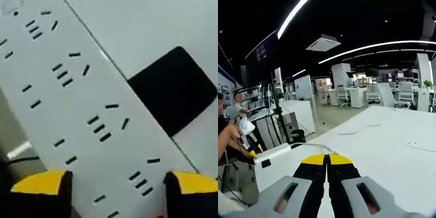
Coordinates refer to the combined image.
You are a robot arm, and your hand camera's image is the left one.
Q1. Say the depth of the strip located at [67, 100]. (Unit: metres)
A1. 0.140 metres.

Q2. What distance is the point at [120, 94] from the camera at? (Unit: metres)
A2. 0.141 metres.

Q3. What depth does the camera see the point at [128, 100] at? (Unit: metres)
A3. 0.140 metres.

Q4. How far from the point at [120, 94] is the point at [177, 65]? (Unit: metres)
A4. 0.055 metres.

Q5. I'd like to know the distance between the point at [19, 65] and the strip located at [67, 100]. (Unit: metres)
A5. 0.043 metres.

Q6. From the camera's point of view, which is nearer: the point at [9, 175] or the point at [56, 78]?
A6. The point at [56, 78].

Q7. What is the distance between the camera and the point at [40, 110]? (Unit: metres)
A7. 0.139 metres.

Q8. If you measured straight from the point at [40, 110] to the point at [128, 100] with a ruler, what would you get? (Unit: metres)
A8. 0.056 metres.

